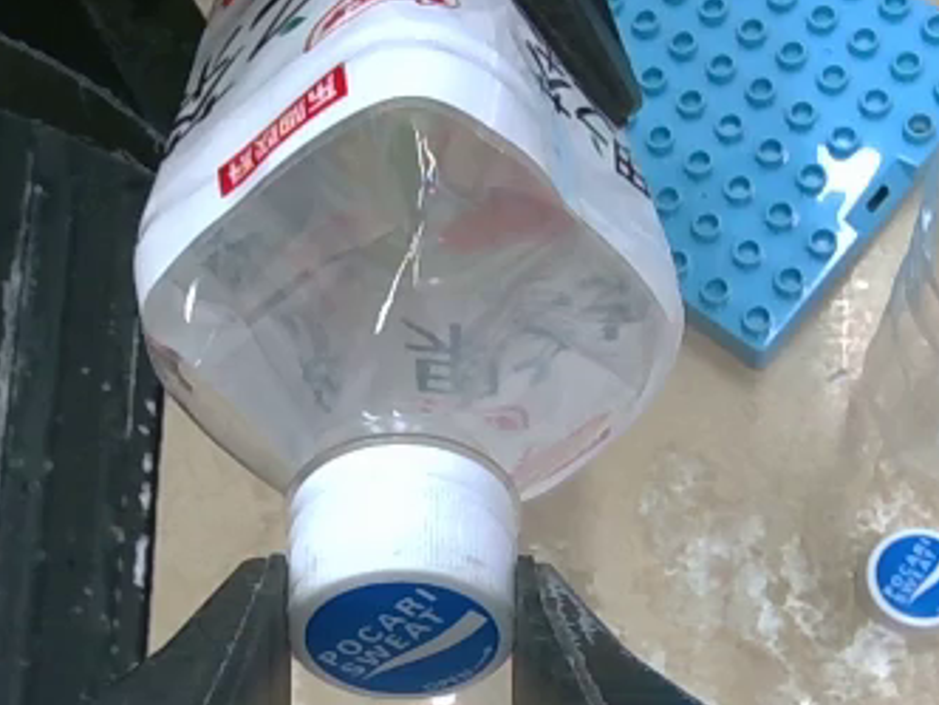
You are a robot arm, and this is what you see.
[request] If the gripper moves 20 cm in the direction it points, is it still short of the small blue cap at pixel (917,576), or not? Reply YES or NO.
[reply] NO
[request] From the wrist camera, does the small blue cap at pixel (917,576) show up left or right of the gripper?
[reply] My answer: right.
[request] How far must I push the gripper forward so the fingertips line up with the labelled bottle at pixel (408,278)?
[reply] That'd be 3.5 cm.
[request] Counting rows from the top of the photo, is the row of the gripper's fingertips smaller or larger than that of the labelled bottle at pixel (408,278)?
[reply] The row number is larger for the gripper's fingertips.
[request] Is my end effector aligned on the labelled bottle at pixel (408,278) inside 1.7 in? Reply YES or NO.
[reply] YES
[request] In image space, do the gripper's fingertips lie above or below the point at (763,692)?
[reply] In the picture, the gripper's fingertips are above the point at (763,692).
